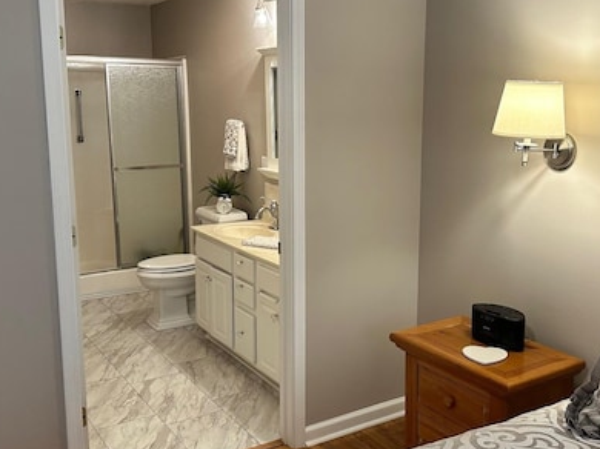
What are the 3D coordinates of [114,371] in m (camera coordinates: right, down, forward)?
(-1.11, 0.89, 4.11)

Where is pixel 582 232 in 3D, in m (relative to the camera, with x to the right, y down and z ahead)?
(1.09, 0.03, 2.51)

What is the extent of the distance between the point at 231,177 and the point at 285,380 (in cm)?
237

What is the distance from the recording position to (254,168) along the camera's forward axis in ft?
16.0

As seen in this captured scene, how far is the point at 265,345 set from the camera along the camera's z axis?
3624 mm

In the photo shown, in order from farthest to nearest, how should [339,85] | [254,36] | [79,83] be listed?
[79,83]
[254,36]
[339,85]

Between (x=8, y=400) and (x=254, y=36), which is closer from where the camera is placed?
(x=8, y=400)

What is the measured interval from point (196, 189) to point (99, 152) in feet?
2.82

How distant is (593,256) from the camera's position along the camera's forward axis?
2476 mm

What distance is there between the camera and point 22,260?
8.02 feet

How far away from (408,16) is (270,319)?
1667 millimetres

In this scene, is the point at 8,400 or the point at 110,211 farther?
the point at 110,211

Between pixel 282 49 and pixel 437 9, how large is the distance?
2.63ft

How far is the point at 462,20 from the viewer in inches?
118

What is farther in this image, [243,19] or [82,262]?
[82,262]

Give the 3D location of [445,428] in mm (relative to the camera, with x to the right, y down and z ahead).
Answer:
(584, 817, 2642)

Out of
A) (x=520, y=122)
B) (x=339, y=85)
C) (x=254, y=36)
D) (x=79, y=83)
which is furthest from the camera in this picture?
(x=79, y=83)

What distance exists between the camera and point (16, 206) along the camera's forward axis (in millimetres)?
2409

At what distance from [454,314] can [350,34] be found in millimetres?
1406

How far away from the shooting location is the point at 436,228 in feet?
10.7

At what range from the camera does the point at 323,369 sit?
3207 millimetres

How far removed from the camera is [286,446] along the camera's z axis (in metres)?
3.18

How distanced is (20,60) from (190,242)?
3.82 meters
